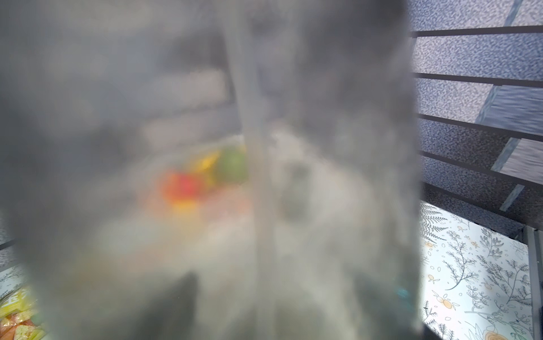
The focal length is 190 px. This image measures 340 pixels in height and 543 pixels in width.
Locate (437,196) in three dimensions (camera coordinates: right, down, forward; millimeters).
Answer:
(473, 75, 551)

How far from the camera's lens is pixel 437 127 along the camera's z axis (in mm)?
498

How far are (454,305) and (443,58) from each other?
0.480 meters

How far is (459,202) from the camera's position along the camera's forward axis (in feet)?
1.699

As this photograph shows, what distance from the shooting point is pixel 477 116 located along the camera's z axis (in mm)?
436

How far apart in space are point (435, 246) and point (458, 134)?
0.271m

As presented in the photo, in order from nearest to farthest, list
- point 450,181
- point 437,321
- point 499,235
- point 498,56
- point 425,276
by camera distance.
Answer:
point 437,321, point 425,276, point 498,56, point 499,235, point 450,181

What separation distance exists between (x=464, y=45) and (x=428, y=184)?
1.082 feet

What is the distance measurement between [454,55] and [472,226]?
1.210ft

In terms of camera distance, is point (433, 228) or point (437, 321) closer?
point (437, 321)

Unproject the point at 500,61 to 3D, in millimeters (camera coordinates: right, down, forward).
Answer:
(460, -205, 386)

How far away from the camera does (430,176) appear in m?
0.547

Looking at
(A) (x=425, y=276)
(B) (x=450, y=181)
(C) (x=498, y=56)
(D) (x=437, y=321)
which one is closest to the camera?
(D) (x=437, y=321)

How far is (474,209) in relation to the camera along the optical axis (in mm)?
500

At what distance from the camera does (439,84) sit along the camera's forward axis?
0.465 m

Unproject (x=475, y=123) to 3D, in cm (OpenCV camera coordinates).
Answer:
(46.8, -10.0, 44.3)

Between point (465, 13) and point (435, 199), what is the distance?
0.425 m

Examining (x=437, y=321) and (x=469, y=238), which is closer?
(x=437, y=321)

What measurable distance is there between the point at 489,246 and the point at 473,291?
0.450 ft

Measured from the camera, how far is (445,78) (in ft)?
1.485

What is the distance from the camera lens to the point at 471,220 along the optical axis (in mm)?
512

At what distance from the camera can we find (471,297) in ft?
1.042
